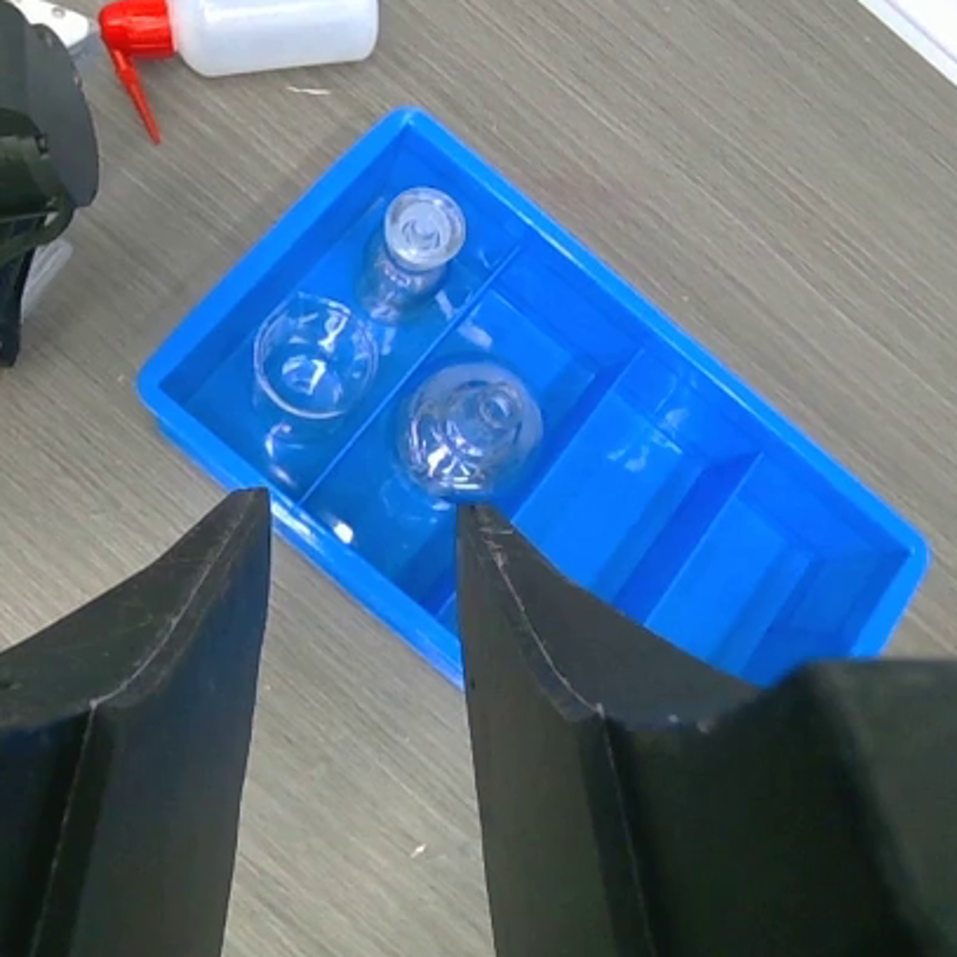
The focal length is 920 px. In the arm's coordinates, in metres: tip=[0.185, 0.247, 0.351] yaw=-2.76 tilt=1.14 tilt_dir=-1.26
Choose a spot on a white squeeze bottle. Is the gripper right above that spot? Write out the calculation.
White squeeze bottle: at (302, 10)
Where the gripper would land: (270, 611)
Error right in the image ≈ 0.003 m
Error up in the image ≈ 0.313 m
Image right, in the arm's axes = (cos(yaw), sin(yaw)) = (cos(-2.76), sin(-2.76)) = (-0.928, -0.372)
Image up, in the arm's axes = (-sin(yaw), cos(yaw)) = (0.372, -0.928)
Move = error right × image right + error up × image up = 0.003 × (-0.928, -0.372) + 0.313 × (0.372, -0.928) = (0.114, -0.292) m
Target = tip + move = (0.185, 0.247) + (0.114, -0.292) = (0.299, -0.045) m
Distance to move = √(0.114² + (-0.292)²) = 0.313 m
Lined up (within 0.02 m)? 0.313 ≥ 0.02, so no
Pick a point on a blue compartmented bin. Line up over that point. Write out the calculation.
Blue compartmented bin: at (671, 492)
Where the gripper would land: (270, 611)
Error right in the image ≈ 0.220 m
Error up in the image ≈ 0.068 m
Image right, in the arm's axes = (cos(yaw), sin(yaw)) = (cos(-2.76), sin(-2.76)) = (-0.928, -0.372)
Image up, in the arm's axes = (-sin(yaw), cos(yaw)) = (0.372, -0.928)
Move = error right × image right + error up × image up = 0.220 × (-0.928, -0.372) + 0.068 × (0.372, -0.928) = (-0.179, -0.145) m
Target = tip + move = (0.185, 0.247) + (-0.179, -0.145) = (0.006, 0.102) m
Distance to move = √((-0.179)² + (-0.145)²) = 0.230 m
Lined up to begin with (within 0.02 m)? 0.230 ≥ 0.02, so no
